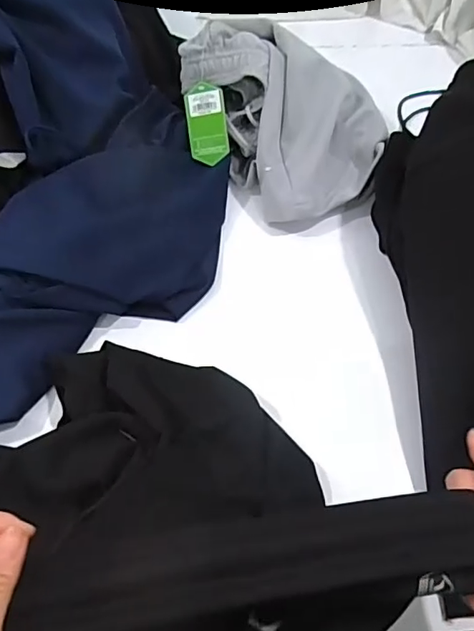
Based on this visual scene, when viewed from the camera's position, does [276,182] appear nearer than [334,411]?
No

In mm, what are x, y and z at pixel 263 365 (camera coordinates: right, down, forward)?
(28, 52, 527)

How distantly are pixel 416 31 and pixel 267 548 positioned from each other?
854 millimetres

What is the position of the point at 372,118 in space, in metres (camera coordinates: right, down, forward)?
(0.171, -0.249, 0.640)

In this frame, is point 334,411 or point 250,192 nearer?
point 334,411

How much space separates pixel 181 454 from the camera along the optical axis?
16.76 inches

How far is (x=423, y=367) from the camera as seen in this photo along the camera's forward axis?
0.491 meters

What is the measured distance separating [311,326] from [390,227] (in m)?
0.143

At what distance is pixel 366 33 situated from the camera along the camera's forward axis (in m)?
0.832

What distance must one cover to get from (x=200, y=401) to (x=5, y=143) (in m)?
0.370

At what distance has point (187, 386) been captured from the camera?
0.482 metres

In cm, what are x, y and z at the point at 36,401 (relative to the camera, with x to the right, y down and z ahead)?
(-19.6, 8.4, 49.4)

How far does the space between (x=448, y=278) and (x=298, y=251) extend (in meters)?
0.205

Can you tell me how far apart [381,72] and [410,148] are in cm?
37.4

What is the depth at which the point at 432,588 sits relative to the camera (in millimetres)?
321

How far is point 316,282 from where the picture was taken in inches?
23.28

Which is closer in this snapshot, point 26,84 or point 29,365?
point 29,365

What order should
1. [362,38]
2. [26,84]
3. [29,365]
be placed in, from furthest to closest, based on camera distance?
[362,38] → [26,84] → [29,365]

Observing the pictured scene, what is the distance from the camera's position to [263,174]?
1.992ft

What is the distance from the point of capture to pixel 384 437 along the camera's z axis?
1.598ft

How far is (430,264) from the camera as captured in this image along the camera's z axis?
475 millimetres

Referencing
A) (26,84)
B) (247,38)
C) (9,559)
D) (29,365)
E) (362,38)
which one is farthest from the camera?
(362,38)

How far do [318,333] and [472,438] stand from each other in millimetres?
214
